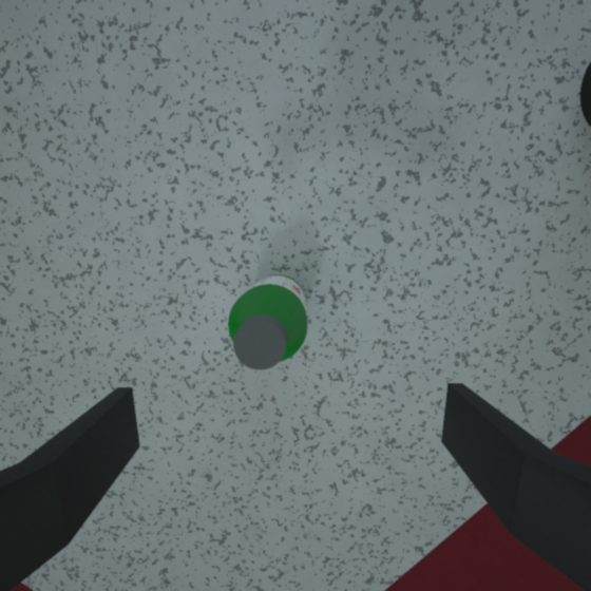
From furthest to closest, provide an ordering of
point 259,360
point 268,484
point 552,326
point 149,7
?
1. point 268,484
2. point 552,326
3. point 149,7
4. point 259,360

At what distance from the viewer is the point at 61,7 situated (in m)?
0.247

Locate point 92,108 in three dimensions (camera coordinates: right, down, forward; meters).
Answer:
(-0.191, -0.176, 0.260)

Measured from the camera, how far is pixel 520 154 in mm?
259

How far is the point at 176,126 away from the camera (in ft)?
0.857

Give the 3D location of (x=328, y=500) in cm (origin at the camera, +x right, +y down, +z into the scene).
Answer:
(3.9, 24.2, 32.6)

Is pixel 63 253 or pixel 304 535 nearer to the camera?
pixel 63 253

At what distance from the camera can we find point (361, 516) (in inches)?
12.95

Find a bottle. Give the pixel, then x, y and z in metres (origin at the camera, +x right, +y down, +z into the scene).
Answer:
(263, 329), at (-0.018, 0.019, 0.156)

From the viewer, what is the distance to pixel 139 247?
0.922 ft

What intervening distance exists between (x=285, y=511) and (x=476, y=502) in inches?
8.80

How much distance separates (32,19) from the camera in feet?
0.816

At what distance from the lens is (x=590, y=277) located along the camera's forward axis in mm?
277

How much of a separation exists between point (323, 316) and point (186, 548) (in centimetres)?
33.7

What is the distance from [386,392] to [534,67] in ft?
1.096

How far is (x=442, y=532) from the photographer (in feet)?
1.084

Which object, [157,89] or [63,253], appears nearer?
[157,89]

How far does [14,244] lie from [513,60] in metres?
0.508
